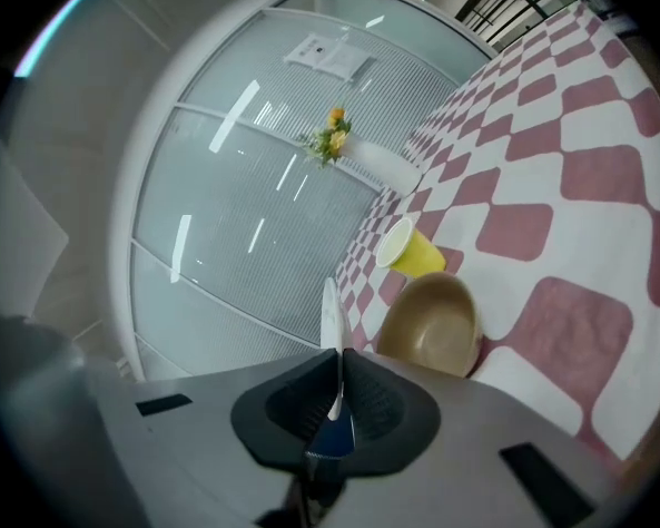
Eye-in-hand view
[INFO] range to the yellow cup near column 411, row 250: 204 millimetres
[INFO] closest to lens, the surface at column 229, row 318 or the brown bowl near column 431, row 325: the brown bowl near column 431, row 325
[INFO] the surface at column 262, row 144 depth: 882 millimetres
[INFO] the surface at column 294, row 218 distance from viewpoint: 992 millimetres
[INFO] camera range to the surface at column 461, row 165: 284 millimetres
